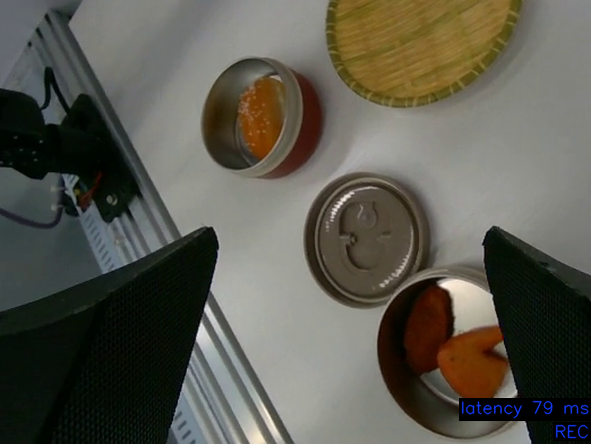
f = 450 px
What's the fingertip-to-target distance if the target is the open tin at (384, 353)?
0.212m
